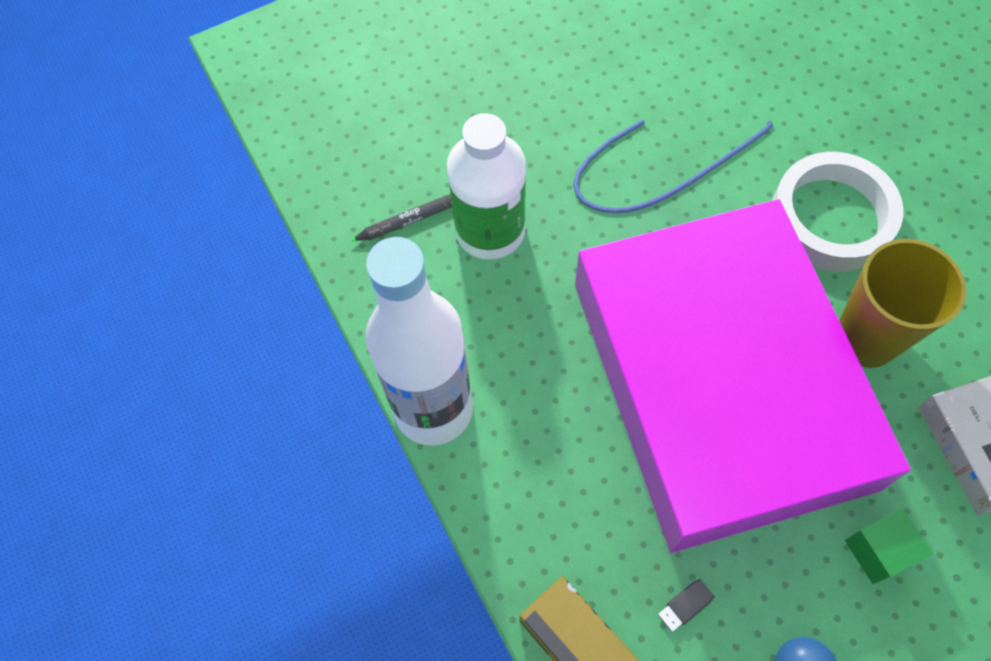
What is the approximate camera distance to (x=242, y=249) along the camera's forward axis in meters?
1.636

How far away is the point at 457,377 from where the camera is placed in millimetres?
595

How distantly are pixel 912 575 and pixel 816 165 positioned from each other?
0.326 metres

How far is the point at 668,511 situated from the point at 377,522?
0.885m

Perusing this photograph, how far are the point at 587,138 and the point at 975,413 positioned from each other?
14.69 inches

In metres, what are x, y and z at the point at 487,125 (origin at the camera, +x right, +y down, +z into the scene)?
(-0.006, -0.143, 0.640)

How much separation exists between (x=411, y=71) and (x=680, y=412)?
406mm

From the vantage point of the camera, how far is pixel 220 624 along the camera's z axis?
54.03 inches

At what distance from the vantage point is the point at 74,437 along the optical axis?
1.499m

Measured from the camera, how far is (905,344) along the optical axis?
0.643m

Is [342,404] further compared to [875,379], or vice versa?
[342,404]

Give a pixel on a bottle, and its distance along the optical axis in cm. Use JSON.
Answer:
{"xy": [488, 189], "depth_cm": 65.9}

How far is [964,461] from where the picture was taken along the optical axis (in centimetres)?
64.6

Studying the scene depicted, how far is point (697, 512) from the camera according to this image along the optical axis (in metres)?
0.600

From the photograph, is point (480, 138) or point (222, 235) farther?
point (222, 235)

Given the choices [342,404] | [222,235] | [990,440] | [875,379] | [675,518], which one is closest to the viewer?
[675,518]

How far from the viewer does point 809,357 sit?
0.643 meters

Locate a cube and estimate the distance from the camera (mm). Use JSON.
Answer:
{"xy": [888, 546], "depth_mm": 611}

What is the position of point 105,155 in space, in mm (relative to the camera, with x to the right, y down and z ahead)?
(-734, -329, 1727)
